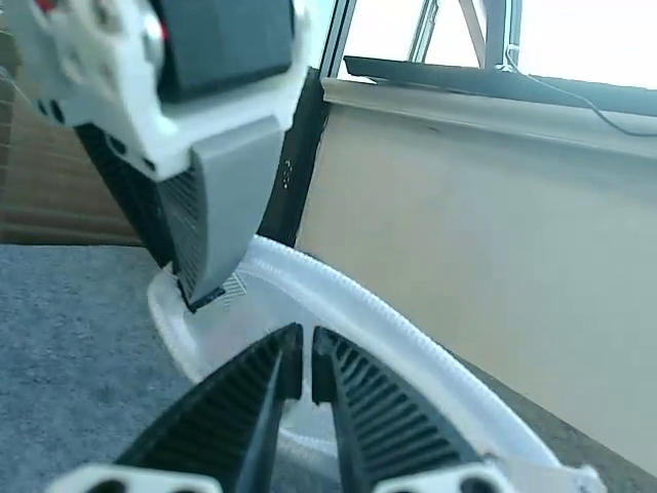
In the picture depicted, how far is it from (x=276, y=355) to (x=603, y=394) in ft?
1.28

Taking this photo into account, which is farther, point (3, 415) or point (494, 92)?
point (494, 92)

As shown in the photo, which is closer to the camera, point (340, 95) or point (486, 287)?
point (486, 287)

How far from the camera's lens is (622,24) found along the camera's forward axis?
1.570ft

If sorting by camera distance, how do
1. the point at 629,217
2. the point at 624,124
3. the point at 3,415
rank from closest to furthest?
the point at 3,415 < the point at 624,124 < the point at 629,217

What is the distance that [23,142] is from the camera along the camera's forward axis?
491 mm

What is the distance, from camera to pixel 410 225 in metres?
0.56

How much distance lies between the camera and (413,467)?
0.08 meters

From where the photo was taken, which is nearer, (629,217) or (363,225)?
(629,217)

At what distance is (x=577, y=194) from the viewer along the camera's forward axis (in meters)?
0.42

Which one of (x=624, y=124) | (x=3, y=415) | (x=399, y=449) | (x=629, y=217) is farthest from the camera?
(x=629, y=217)

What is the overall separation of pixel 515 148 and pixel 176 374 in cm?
37.2

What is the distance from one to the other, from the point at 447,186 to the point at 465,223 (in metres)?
0.05

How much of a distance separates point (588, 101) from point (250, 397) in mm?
366

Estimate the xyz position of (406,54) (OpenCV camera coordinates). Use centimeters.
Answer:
(8.7, -25.6, 62.0)

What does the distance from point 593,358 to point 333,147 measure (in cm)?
42.2

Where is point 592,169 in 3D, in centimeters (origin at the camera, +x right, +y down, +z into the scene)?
(22.2, -6.8, 41.0)

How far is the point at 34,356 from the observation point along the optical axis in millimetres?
323

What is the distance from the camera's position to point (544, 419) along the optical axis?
429 mm

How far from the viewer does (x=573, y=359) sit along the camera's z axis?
42.1cm

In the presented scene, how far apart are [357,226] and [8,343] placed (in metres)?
0.41

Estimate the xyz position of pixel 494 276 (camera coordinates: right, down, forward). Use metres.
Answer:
(0.159, 0.031, 0.480)

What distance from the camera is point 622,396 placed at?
39.1 cm
